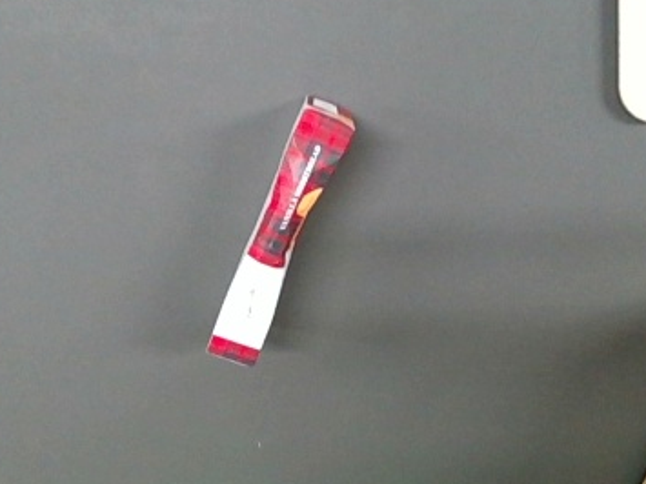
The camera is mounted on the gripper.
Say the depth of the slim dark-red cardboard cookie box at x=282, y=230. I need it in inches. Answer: roughly 22 inches
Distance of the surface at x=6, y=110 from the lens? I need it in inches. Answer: roughly 23 inches
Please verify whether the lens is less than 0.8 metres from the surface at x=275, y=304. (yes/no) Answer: yes
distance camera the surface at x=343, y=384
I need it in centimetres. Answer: roughly 65 centimetres
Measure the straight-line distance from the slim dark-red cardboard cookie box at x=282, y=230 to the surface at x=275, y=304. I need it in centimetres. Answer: roughly 10 centimetres
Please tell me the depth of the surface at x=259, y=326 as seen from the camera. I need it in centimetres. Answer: roughly 57 centimetres
